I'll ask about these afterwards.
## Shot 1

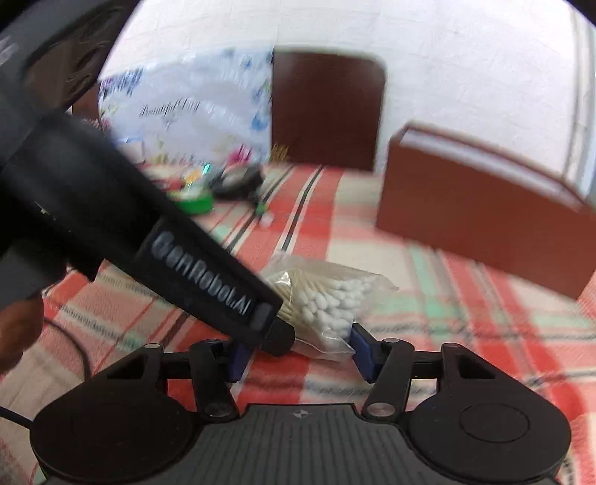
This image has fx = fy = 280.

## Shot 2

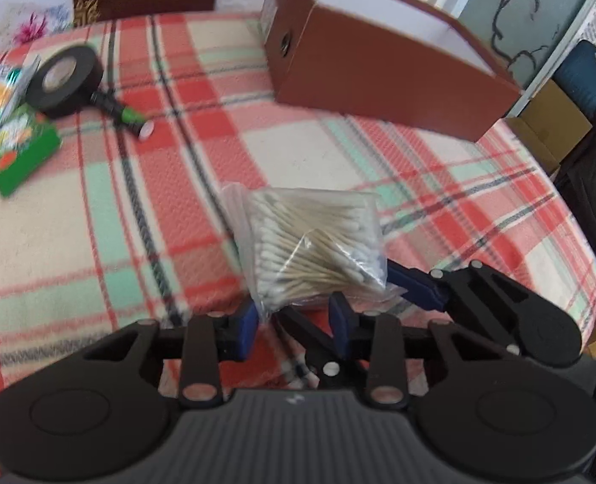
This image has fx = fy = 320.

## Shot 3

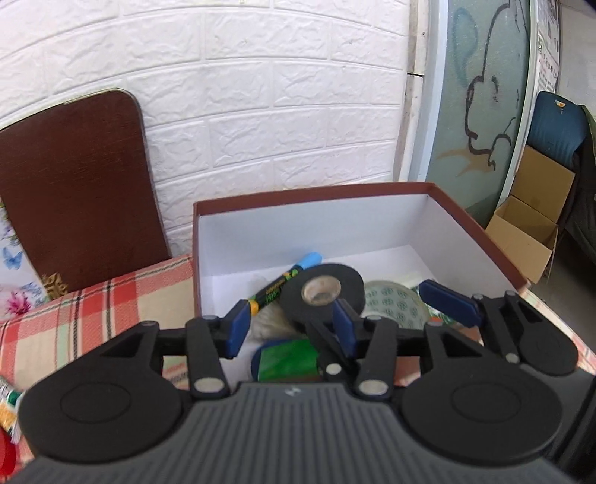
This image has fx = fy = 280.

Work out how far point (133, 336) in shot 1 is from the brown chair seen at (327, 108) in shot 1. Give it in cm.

About 47.8 centimeters

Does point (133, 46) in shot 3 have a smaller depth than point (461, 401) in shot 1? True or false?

False

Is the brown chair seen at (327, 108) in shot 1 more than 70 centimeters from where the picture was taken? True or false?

False

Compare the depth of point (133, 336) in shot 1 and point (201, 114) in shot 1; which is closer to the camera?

Point (133, 336) in shot 1

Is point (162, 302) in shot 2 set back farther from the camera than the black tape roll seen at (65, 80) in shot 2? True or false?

False

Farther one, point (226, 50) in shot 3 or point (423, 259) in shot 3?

Point (423, 259) in shot 3

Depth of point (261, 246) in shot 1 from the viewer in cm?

About 26.5 centimeters

